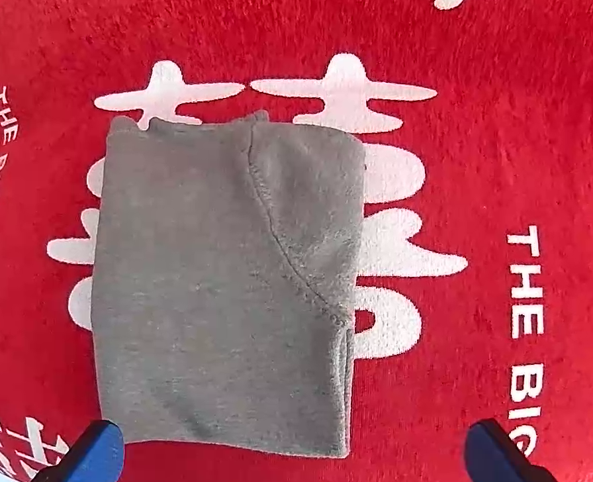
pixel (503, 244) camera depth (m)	0.325
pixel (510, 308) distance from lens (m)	0.307
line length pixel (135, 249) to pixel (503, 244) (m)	0.304
